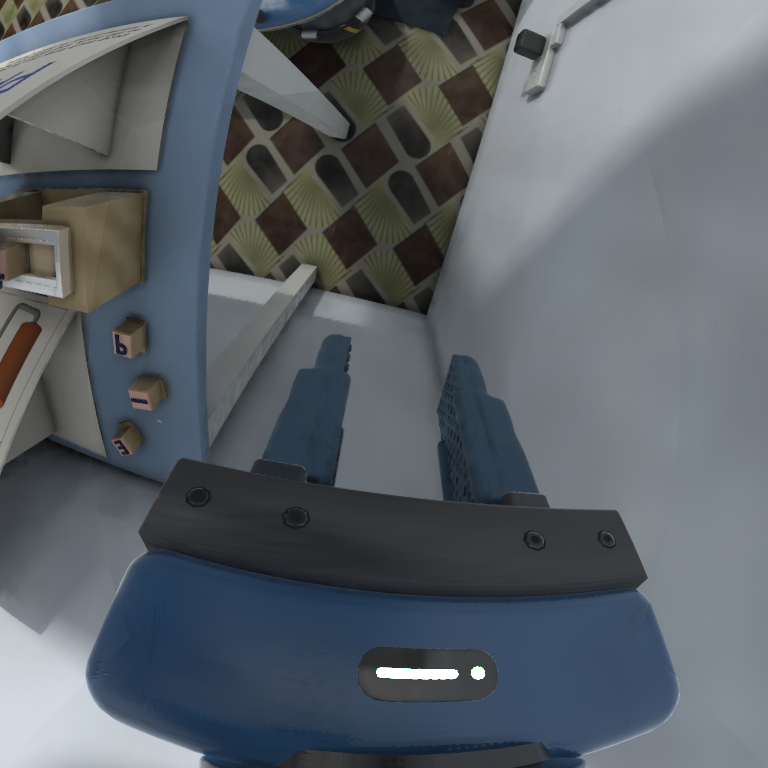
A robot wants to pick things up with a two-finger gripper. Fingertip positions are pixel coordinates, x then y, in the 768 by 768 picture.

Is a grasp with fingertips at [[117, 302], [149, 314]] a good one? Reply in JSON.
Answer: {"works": false, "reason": "misses"}

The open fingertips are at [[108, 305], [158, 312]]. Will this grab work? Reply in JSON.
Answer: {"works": false, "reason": "misses"}

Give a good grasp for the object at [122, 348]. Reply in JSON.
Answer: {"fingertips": [[111, 336], [158, 332]]}

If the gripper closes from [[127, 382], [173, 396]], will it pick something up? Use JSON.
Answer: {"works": true}

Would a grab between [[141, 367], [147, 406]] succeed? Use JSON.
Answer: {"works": true}

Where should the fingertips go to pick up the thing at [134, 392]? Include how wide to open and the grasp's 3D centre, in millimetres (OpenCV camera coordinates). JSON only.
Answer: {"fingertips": [[151, 363], [151, 412]], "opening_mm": 57, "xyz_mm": [-210, 5, 294]}

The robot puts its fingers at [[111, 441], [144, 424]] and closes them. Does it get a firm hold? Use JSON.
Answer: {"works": false, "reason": "blocked"}

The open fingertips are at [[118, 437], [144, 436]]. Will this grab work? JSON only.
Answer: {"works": false, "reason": "blocked"}

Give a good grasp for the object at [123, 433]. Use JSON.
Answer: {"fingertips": [[119, 418], [139, 451]]}

